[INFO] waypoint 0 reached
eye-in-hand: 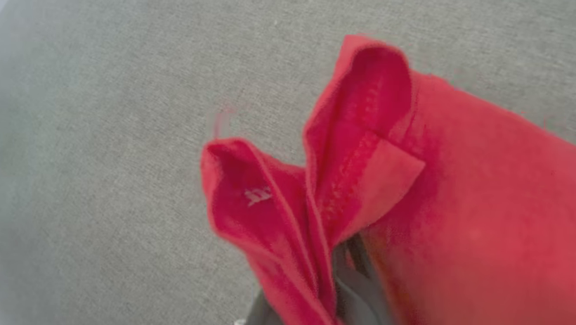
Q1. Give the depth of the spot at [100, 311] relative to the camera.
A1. Around 225 mm.

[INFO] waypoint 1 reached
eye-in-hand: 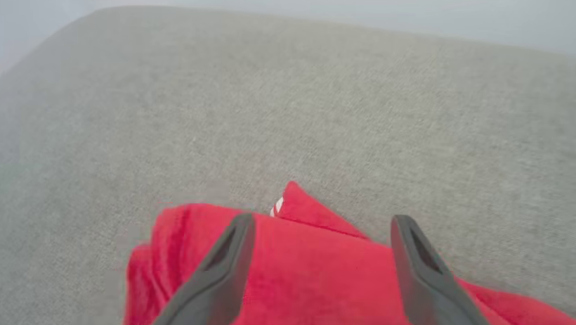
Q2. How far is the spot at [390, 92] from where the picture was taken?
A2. Around 262 mm.

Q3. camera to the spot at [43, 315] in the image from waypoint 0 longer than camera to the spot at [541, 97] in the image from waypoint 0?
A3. Yes.

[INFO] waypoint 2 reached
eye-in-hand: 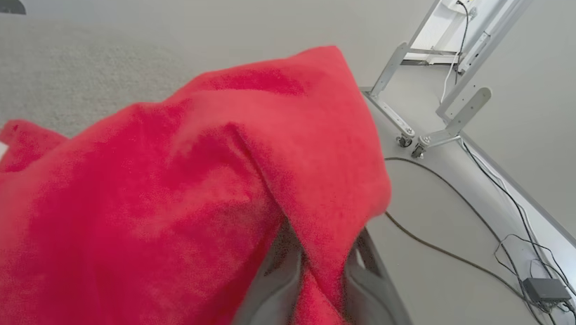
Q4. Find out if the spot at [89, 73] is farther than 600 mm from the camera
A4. No.

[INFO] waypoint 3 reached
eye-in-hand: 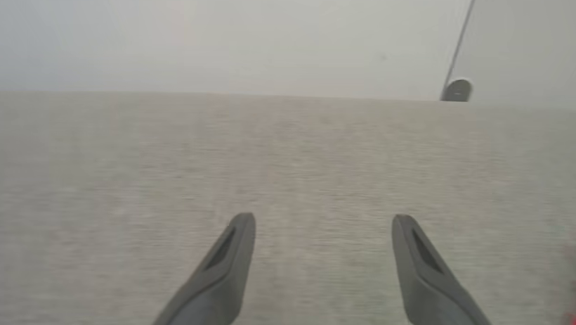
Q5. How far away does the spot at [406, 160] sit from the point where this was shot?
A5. Around 240 mm.

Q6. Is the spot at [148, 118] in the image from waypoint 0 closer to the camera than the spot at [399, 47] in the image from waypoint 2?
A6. Yes.

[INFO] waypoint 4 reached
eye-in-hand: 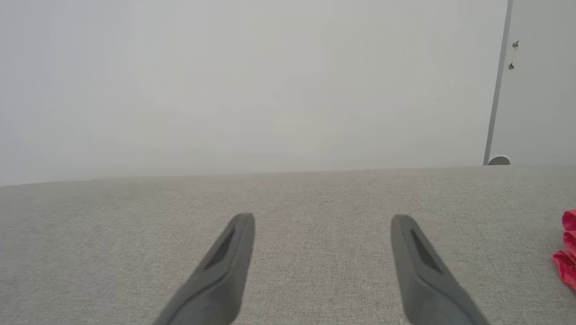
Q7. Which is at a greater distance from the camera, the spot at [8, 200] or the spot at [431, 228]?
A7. The spot at [8, 200].

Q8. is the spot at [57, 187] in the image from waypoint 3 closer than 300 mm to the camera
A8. Yes.

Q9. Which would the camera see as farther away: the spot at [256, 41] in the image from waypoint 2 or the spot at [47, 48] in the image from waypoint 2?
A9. The spot at [256, 41] in the image from waypoint 2.

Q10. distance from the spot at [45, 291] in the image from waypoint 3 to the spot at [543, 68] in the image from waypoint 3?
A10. Around 577 mm.

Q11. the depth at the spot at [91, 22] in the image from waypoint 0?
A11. Around 310 mm.

